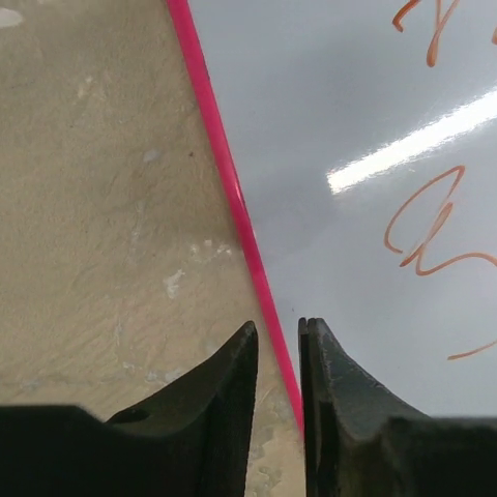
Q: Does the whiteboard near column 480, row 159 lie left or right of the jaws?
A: right
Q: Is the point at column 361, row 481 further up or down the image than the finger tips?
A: down
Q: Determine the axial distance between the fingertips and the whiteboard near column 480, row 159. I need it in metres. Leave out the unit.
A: 0.059
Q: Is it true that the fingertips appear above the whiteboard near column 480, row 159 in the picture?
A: no
